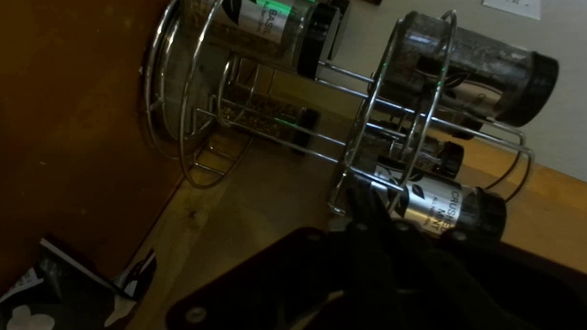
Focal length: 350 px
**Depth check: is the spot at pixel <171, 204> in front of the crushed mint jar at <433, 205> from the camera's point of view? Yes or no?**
no

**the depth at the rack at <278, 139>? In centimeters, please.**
About 31.2 centimeters from the camera.

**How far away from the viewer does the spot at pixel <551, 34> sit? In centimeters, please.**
61.8 centimeters, roughly.

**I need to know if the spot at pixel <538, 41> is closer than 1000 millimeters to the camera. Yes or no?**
yes

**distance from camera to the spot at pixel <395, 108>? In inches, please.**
Looks like 8.3 inches.

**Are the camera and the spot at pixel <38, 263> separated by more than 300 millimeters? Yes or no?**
no

